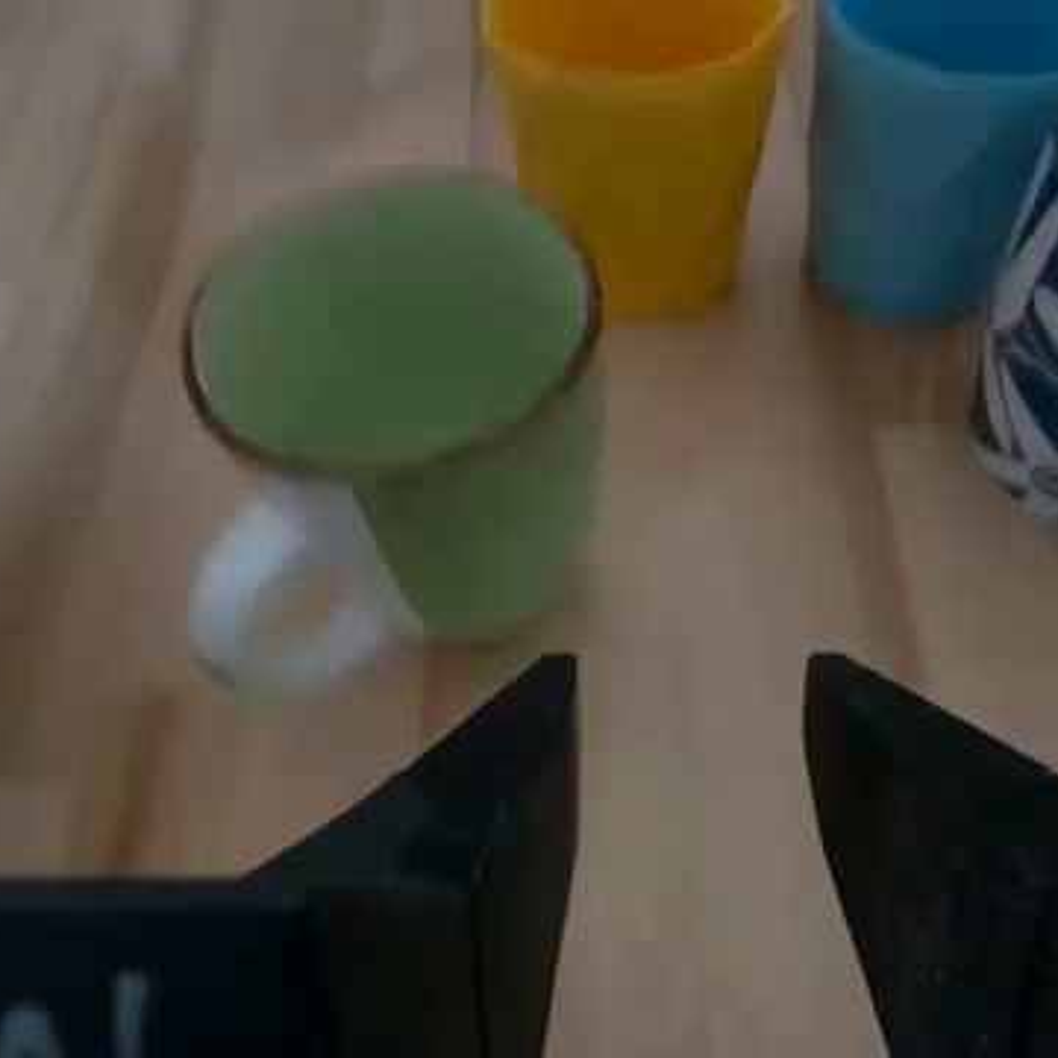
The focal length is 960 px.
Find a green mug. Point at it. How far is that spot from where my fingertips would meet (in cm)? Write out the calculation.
Where the fingertips would meet: at (706, 705), depth: about 11.0 cm
Green mug: at (392, 318), depth: about 23.2 cm
Ahead = object depth - fingertip depth = 23.2 - 11.0 = 12.2 cm
Right of the fingertips: about -6.5 cm
Down from the fingertips: about -7.3 cm
Total distance = sqrt(ahead^2 + right^2 + down^2) = sqrt(12.2^2 + (-6.5)^2 + (-7.3)^2) = 15.6 cm
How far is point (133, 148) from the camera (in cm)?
39.5
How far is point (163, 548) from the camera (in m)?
0.291
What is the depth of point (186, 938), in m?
0.034
